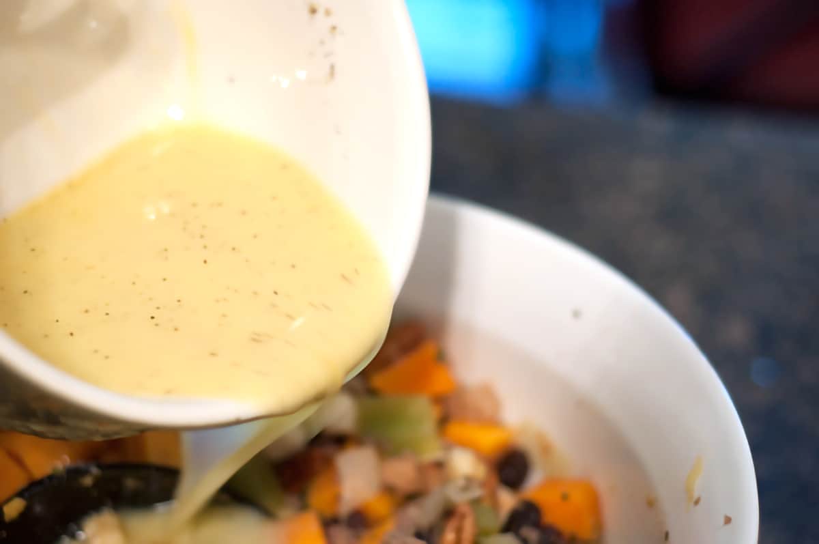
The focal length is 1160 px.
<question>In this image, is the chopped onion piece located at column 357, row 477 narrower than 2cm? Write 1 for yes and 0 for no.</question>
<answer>1</answer>
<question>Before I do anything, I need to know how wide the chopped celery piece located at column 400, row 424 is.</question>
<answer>1.4cm.</answer>
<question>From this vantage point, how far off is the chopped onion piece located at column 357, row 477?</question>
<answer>25.6cm.</answer>
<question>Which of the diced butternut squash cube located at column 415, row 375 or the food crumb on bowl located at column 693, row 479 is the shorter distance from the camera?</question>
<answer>The food crumb on bowl.</answer>
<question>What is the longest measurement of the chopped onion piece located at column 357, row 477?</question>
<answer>1.5cm.</answer>
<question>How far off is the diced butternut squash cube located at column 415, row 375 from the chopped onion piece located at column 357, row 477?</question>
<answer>2.8cm.</answer>
